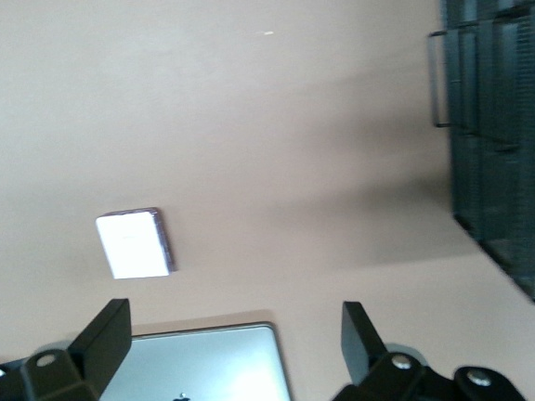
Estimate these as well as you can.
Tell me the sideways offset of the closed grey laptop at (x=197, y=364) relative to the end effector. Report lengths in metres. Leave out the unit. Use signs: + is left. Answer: 0.075
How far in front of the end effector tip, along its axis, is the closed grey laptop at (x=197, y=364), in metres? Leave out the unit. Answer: 0.292
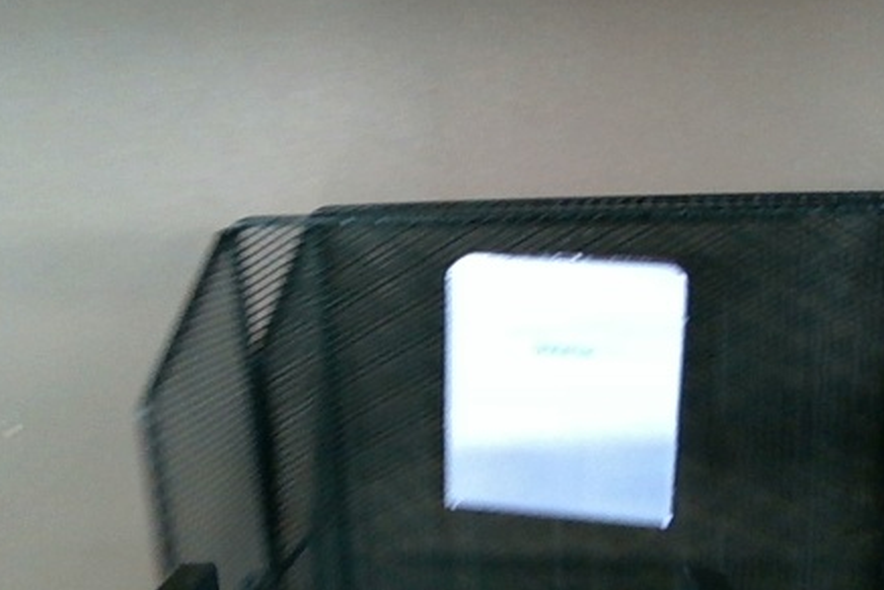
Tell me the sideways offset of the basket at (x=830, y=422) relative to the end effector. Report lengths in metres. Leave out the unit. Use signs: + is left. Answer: -0.143
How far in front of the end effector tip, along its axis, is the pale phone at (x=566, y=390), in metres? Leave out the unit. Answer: 0.089
